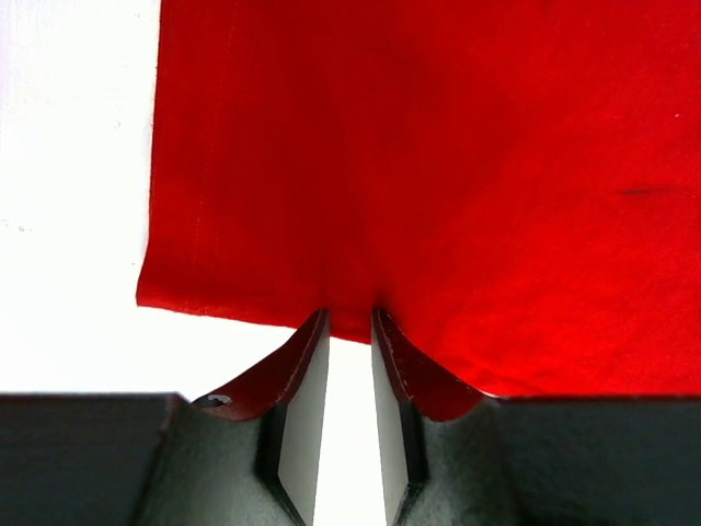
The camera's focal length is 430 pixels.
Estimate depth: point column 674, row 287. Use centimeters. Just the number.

13.9

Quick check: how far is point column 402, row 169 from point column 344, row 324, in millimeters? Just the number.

58

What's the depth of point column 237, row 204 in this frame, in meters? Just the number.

0.135

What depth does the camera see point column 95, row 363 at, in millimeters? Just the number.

170

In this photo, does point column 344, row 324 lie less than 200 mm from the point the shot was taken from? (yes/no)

Yes

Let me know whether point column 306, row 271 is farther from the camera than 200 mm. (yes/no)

No

